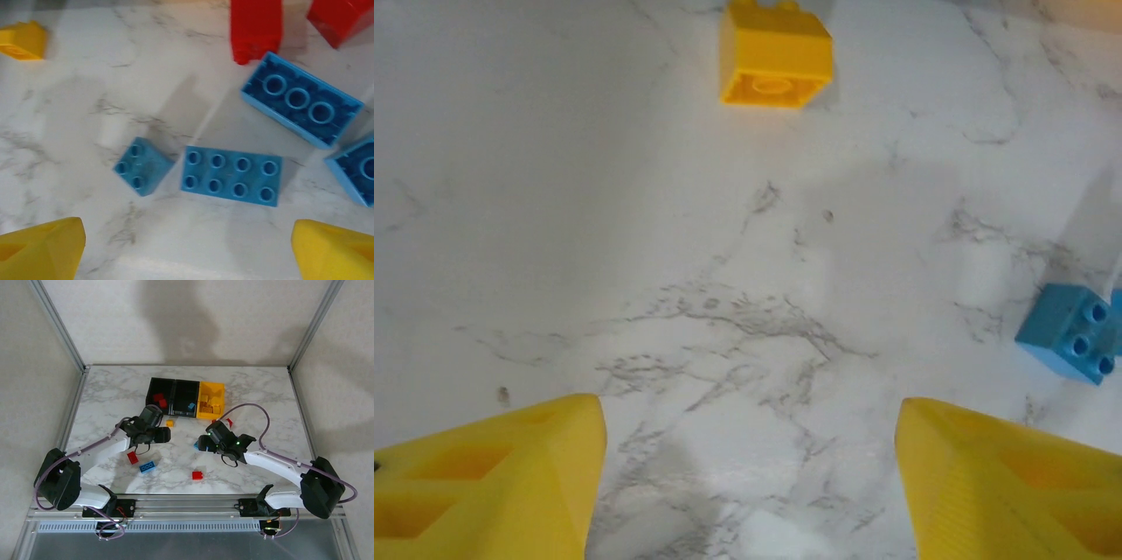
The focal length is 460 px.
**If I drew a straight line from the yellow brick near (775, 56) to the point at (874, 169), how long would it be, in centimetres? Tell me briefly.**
roughly 6.6 centimeters

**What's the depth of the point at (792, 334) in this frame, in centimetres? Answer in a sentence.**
I'd say 17.9 centimeters.

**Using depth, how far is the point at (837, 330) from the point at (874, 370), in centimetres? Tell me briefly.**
2.4 centimeters

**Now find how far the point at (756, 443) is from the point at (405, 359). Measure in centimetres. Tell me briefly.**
Around 12.5 centimeters.

